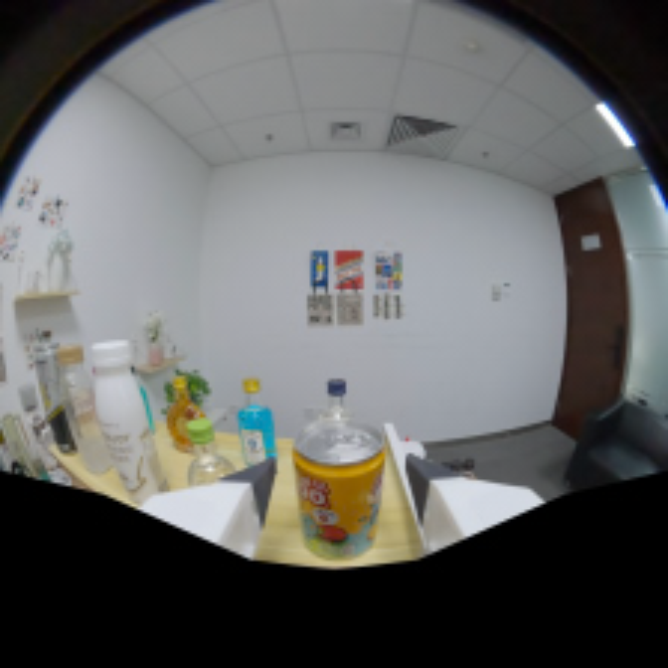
Q: Give the pixel coordinates of the green-capped bottle. Answer in JSON.
A: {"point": [201, 445]}
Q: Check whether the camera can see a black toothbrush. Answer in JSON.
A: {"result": false}
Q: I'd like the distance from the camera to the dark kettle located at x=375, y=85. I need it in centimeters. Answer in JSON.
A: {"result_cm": null}
Q: Does the gap between the lens and the surface at x=404, y=430 exceed 100 centimetres? Answer in JSON.
A: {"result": true}
Q: Give the pixel coordinates of a wooden top shelf. Answer in JSON.
A: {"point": [284, 541]}
Q: Camera-to-blue-capped bottle located at x=257, y=424 range (centimeters)? Answer in JSON.
A: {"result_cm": 24.1}
